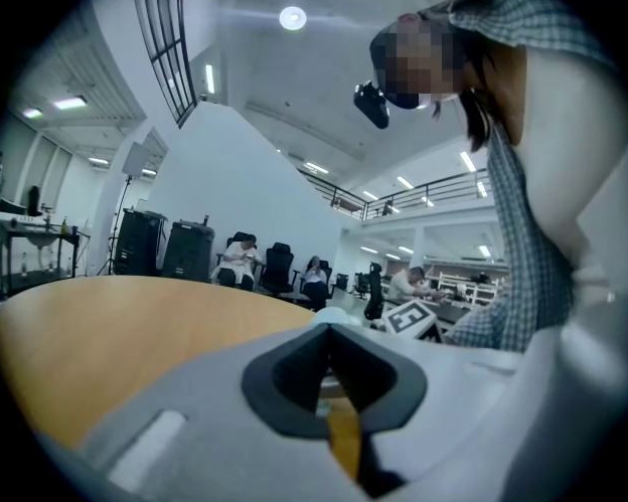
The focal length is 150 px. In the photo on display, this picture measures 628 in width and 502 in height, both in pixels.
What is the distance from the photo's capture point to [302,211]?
281.2 cm

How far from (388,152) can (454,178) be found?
2299mm

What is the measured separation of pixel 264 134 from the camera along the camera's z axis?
4.993 meters

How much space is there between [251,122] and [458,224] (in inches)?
278.18

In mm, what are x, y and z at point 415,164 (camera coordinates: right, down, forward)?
(3530, -3063, 4263)

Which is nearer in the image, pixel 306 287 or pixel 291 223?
pixel 306 287

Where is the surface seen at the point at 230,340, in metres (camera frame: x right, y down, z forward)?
(-0.208, 0.222, 0.321)

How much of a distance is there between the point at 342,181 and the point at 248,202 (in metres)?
5.299

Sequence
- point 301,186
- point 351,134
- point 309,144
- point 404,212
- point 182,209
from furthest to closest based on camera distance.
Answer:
point 309,144 > point 351,134 > point 404,212 > point 301,186 > point 182,209

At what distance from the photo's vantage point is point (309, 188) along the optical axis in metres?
2.859

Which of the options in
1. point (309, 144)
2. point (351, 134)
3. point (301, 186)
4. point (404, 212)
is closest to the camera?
point (301, 186)

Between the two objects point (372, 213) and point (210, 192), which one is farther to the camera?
point (372, 213)

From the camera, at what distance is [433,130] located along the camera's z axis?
8.383 feet

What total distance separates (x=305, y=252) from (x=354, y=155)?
15.083 feet

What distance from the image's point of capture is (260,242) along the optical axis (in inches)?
98.05

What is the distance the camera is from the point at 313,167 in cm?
626.5

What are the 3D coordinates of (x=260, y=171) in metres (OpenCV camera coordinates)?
(-0.966, -1.412, 2.444)

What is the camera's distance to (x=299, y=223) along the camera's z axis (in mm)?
2786

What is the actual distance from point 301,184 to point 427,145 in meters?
3.551

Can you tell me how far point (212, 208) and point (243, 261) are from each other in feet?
3.325

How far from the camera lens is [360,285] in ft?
17.245

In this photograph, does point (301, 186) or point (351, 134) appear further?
point (351, 134)

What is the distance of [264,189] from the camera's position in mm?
2493
